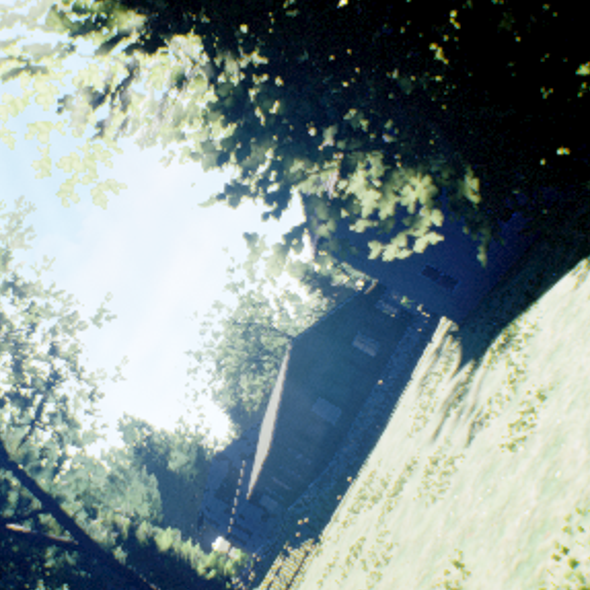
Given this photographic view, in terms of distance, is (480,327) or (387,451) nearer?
(480,327)

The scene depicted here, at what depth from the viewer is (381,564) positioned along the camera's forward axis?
1618 centimetres

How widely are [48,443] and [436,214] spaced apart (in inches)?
969

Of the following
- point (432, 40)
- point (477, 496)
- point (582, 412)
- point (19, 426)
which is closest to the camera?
point (432, 40)

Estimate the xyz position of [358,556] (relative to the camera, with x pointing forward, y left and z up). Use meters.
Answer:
(19.86, -1.76, -7.85)

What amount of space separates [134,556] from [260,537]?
1196cm

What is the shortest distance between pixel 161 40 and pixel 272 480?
163 ft

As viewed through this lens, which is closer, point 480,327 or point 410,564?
point 410,564

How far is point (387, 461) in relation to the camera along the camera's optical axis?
25.8m

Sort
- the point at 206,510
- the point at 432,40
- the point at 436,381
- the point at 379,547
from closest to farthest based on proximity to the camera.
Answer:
the point at 432,40
the point at 379,547
the point at 436,381
the point at 206,510

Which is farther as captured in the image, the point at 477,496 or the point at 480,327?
the point at 480,327

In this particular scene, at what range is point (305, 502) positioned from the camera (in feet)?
167

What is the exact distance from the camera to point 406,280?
2912 centimetres

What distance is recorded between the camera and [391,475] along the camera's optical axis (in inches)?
899

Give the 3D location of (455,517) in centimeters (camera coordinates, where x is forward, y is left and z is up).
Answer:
(1297, -293, -426)

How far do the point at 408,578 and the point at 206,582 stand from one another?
4984cm

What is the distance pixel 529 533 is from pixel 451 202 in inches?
283

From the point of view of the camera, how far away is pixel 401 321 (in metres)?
42.8

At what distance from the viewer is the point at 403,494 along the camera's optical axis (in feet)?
62.2

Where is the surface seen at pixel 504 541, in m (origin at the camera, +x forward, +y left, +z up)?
(9.93, -2.92, -3.58)

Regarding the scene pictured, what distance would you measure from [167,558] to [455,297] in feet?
142

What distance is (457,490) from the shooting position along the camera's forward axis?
45.8 feet

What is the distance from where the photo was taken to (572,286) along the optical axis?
1511 cm
